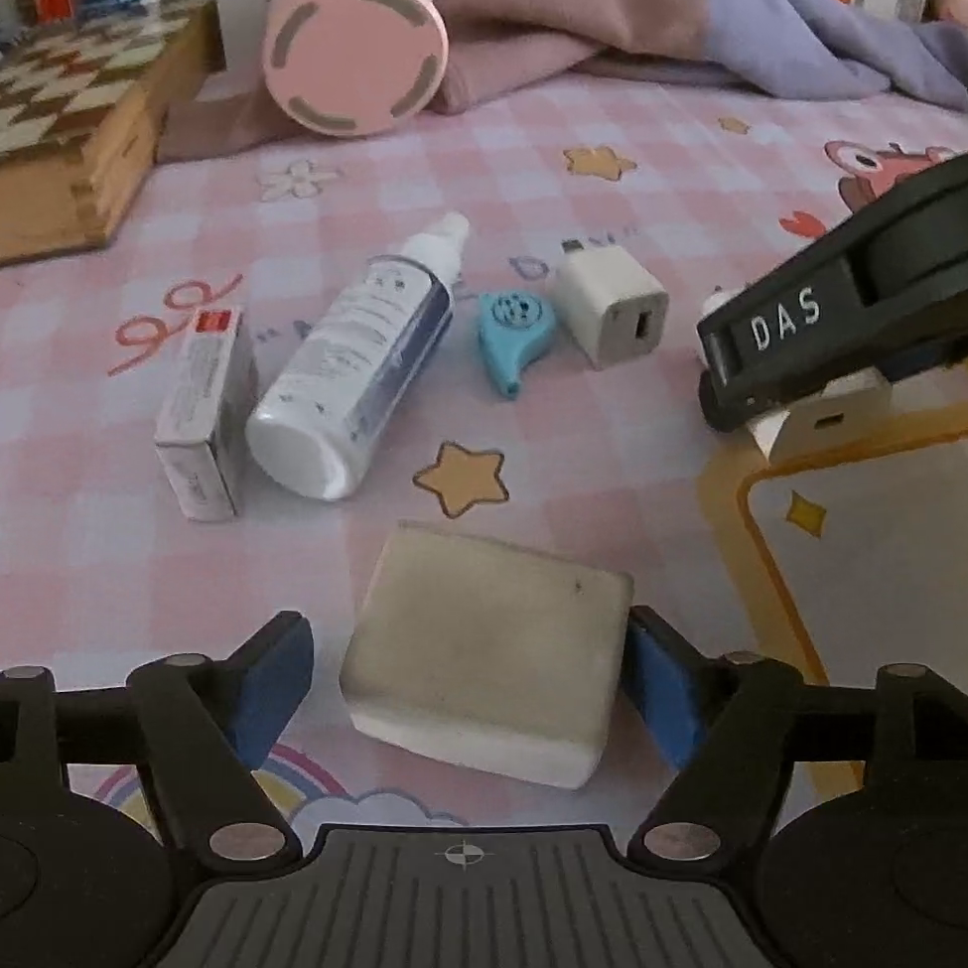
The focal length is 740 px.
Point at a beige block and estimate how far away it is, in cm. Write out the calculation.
Location: (485, 655)
Edge pixels: (355, 618), (617, 691)
Apparent size = sqrt((617 - 355)**2 + (691 - 618)**2) = 272 px
True size ~ 5.1 cm
Depth = focal length * true size / apparent size = 740 * 5.1 / 272 = 13.9 cm
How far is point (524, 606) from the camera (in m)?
0.14
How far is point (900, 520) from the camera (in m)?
0.20
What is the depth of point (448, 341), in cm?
24.3
